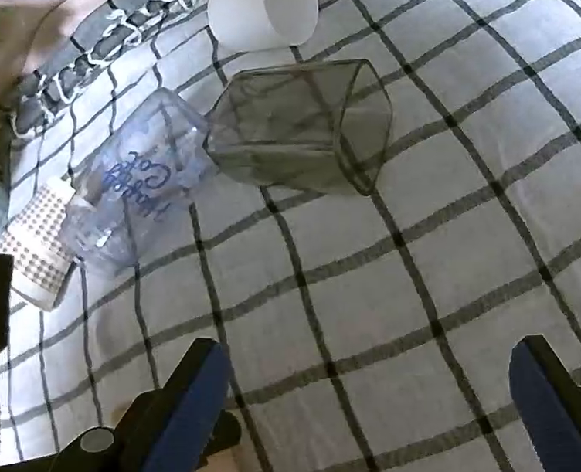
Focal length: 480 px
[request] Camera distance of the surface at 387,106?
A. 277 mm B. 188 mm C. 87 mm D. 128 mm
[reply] A. 277 mm
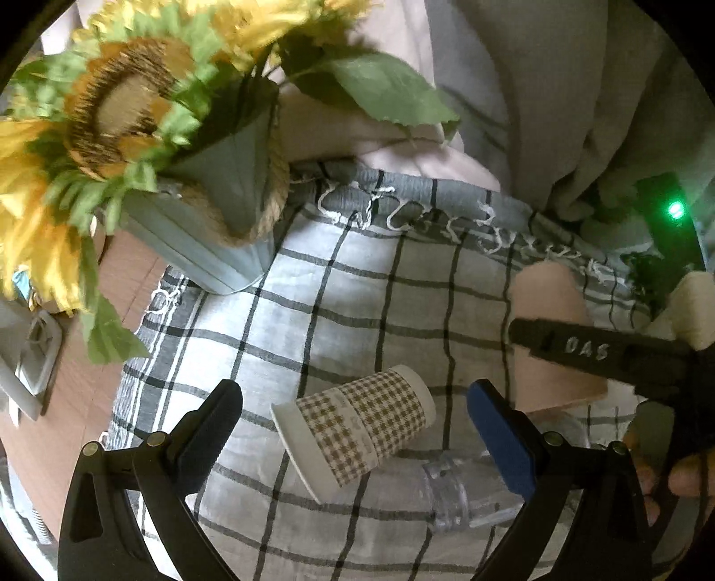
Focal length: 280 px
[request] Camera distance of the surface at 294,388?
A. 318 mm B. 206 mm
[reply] B. 206 mm
